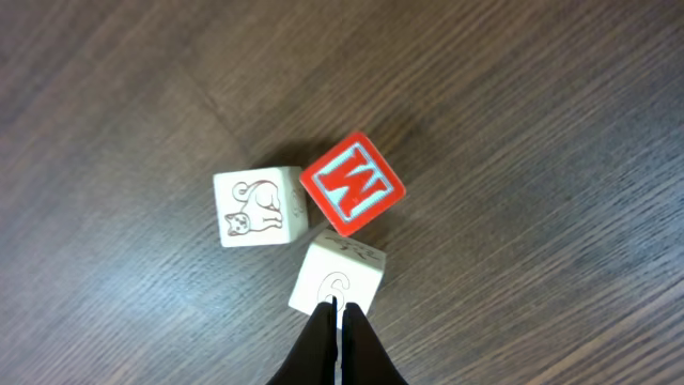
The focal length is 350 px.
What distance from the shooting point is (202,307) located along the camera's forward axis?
7.04 inches

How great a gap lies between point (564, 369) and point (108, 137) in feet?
0.812

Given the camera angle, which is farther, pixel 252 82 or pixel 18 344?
pixel 18 344

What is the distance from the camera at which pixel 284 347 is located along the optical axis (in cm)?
17.3

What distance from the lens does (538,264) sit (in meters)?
0.151

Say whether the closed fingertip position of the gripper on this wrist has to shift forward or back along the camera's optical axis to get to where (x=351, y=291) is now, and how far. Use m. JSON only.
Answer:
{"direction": "forward", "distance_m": 0.039}

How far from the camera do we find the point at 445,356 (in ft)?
0.527

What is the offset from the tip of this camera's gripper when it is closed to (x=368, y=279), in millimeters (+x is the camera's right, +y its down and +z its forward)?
(11, -1, 38)

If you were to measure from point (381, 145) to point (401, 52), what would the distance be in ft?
0.137

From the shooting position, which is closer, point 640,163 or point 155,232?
point 640,163

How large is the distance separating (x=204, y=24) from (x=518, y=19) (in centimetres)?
14.2

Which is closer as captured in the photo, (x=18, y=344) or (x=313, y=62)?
(x=313, y=62)

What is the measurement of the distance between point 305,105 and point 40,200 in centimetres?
15.9

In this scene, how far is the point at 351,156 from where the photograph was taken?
0.426 feet

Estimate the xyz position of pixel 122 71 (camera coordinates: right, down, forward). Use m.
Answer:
(-0.111, -0.062, 0.176)

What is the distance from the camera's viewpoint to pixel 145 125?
0.176 metres

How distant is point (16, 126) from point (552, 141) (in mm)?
271

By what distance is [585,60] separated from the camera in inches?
5.57

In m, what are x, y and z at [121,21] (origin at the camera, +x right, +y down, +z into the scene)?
(-0.110, -0.086, 0.173)

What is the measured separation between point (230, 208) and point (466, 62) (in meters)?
0.117

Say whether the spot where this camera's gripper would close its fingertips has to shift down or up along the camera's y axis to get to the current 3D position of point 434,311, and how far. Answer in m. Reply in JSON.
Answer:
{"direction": "down", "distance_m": 0.021}

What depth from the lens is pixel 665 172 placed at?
14.0 centimetres

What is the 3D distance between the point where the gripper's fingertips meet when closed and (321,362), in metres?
0.032

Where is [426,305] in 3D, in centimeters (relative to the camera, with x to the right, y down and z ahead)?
(4.1, 5.3, 16.0)

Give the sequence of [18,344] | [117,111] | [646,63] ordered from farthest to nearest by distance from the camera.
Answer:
[18,344]
[117,111]
[646,63]

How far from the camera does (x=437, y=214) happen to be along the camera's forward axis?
0.156m

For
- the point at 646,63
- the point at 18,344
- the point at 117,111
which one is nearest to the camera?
the point at 646,63
